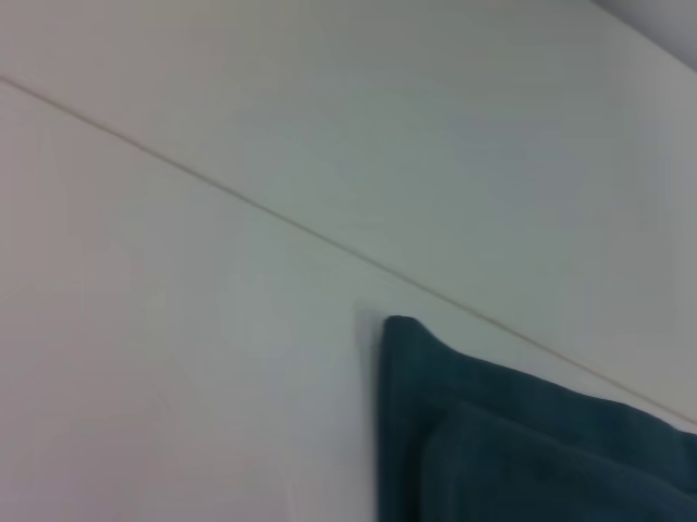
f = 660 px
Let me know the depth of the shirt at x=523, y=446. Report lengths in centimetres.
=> Roughly 27.3 cm.
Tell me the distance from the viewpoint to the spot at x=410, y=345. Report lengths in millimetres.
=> Maybe 275 mm.
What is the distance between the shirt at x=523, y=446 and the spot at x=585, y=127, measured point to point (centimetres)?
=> Looks like 31.9 cm.
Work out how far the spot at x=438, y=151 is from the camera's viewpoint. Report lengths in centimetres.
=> Roughly 38.5 cm.
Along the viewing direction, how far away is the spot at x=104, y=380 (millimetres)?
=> The camera is 206 mm from the spot at x=104, y=380.
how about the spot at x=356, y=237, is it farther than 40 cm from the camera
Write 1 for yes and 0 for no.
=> 0
